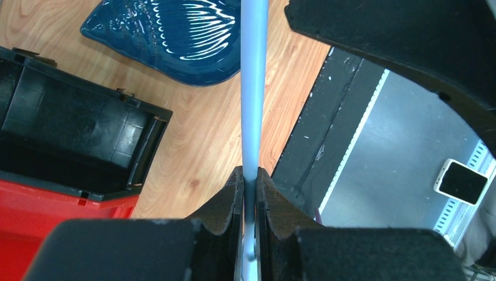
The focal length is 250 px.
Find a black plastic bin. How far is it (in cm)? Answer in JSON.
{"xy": [81, 133], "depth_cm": 32.1}
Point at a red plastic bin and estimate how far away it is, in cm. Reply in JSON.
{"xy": [35, 208], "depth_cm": 32.3}
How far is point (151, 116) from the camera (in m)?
0.31
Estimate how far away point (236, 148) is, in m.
0.40
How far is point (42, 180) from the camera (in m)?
0.25
